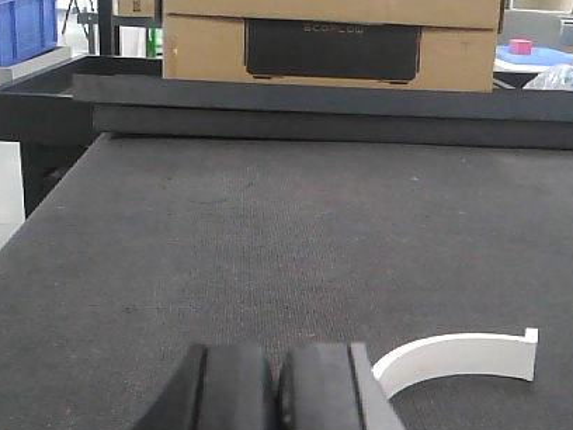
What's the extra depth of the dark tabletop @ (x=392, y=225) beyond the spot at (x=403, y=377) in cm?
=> 25.5
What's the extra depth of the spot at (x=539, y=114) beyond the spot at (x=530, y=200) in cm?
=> 19.6
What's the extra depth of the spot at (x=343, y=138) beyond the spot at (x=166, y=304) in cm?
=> 46.1
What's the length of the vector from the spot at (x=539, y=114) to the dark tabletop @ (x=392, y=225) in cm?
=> 40.5
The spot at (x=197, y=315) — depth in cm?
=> 48.3
